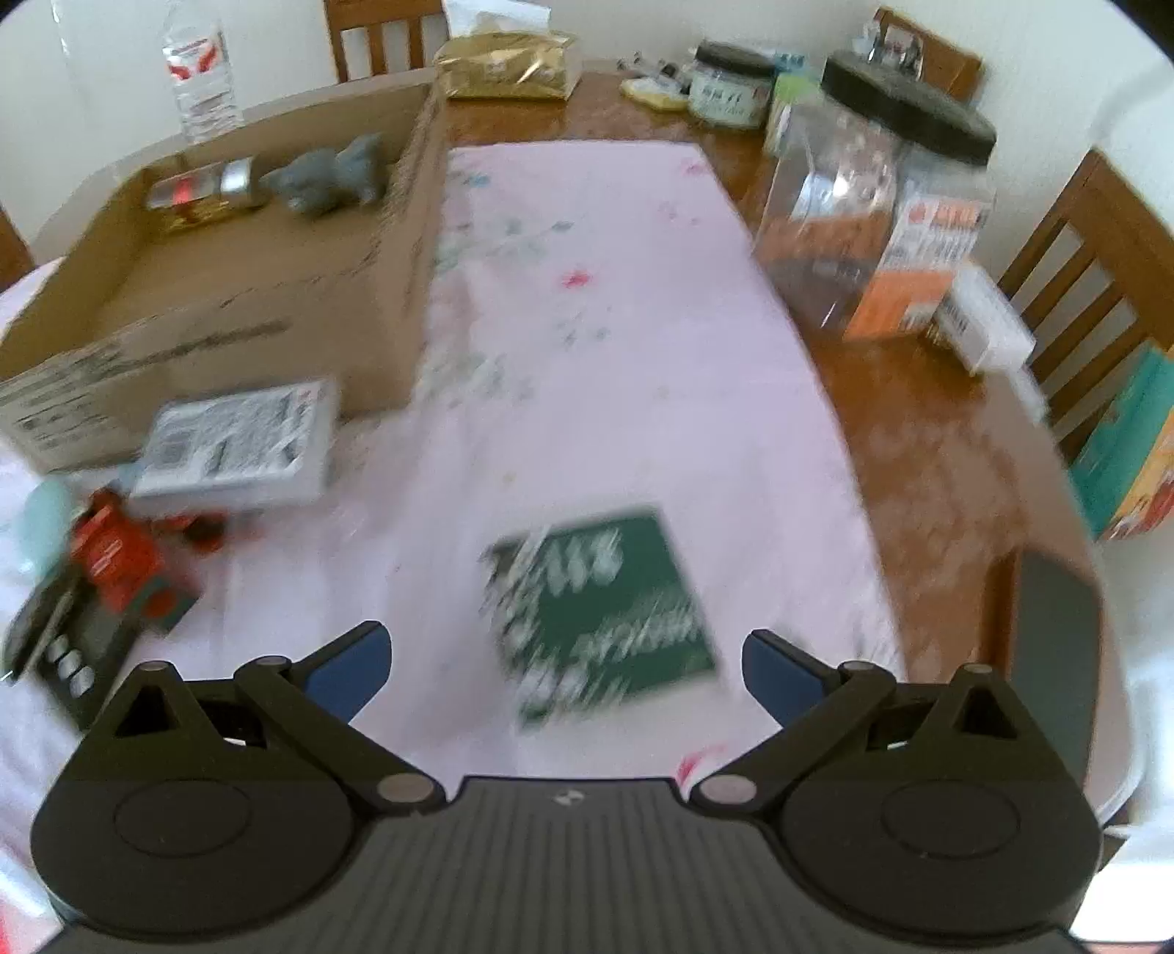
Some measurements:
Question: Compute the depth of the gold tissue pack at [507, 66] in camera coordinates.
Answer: 38.2 cm

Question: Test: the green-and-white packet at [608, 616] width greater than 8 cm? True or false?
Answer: False

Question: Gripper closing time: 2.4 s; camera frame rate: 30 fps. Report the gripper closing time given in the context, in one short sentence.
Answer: The gripper closing time is 2.4 s.

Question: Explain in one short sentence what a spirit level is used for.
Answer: A spirit level is used to check whether a surface is perfectly horizontal or vertical.

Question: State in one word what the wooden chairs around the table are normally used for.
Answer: Sitting

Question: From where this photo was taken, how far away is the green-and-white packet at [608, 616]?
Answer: 14.5 cm

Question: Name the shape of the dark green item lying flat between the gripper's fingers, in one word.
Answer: Square

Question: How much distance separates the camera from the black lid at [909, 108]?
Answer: 14.8 cm

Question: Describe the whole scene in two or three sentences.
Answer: A black gripper with two blue-padded fingers reaches over a wooden table partly covered by a pale pink floral cloth. A dark green flat item lies between the fingers, with an open cardboard box and small items to the left and a clear jar with a dark lid to the right. Wooden chairs stand around the table.

